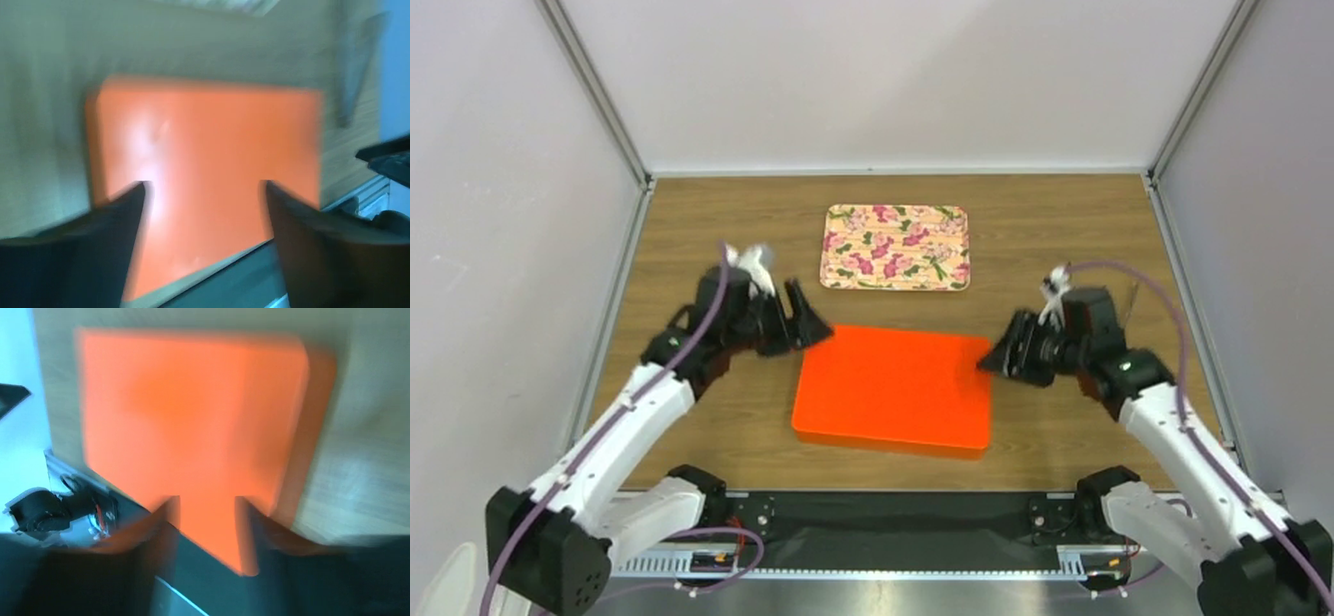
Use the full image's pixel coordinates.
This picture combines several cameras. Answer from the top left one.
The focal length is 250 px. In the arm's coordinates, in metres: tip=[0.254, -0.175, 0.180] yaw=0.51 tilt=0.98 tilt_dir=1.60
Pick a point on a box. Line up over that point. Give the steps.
Box: pixel (205, 135)
Where the gripper would land: (143, 171)
Gap right in the image ≈ 0.068 m
Gap up in the image ≈ 0.034 m
Image right, in the arm's axes = (cos(yaw), sin(yaw)) = (cos(0.51), sin(0.51)) = (0.873, 0.488)
Image up, in the arm's axes = (-sin(yaw), cos(yaw)) = (-0.488, 0.873)
Move = gap right × image right + gap up × image up = 0.068 × (0.873, 0.488) + 0.034 × (-0.488, 0.873) = (0.043, 0.063) m
Goal = tip + move = (0.254, -0.175) + (0.043, 0.063) = (0.297, -0.112) m
Length of the move = √(0.043² + 0.063²) = 0.076 m
Lined up before moving (within 0.02 m)? 0.076 ≥ 0.02, so no
